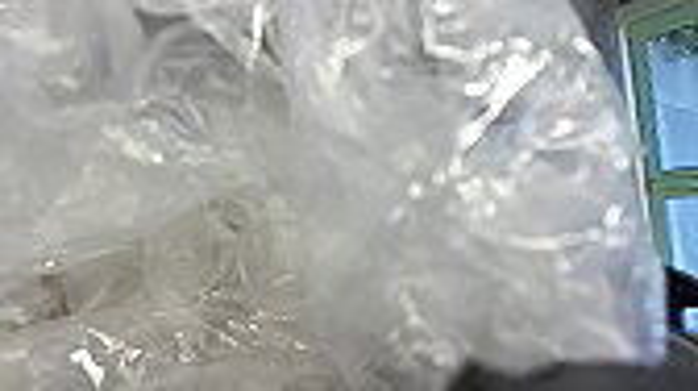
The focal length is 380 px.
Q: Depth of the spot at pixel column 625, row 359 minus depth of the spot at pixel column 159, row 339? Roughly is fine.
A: -9 centimeters
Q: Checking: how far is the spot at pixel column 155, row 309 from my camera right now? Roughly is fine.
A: 17 centimeters
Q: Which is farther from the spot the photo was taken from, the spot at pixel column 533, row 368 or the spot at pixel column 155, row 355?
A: the spot at pixel column 155, row 355
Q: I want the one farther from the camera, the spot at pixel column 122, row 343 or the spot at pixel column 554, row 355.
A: the spot at pixel column 122, row 343
